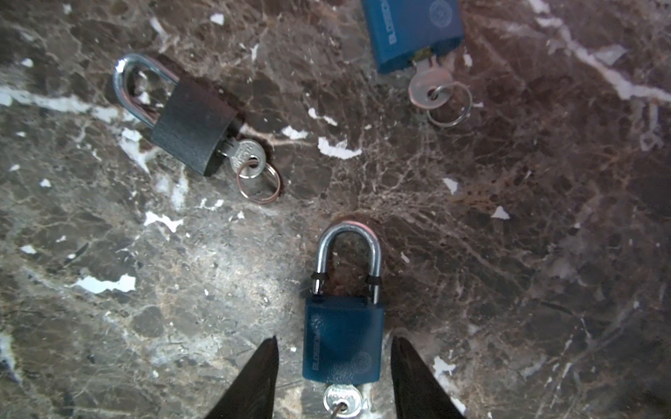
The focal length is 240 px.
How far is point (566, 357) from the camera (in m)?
0.121
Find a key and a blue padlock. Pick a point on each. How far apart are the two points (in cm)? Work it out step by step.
Key: at (343, 399), depth ≈ 12.0 cm
Blue padlock: at (343, 333), depth ≈ 10.7 cm
Difference in the image plane ≈ 3.7 cm
Depth difference = 12.0 - 10.7 = 1.3 cm
Distance = √(difference in the image plane² + depth difference²) = √(3.7² + 1.3²) = 3.9 cm
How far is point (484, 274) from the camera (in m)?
0.118
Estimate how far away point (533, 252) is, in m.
0.117
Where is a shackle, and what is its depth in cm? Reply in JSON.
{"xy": [350, 226], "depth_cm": 11.3}
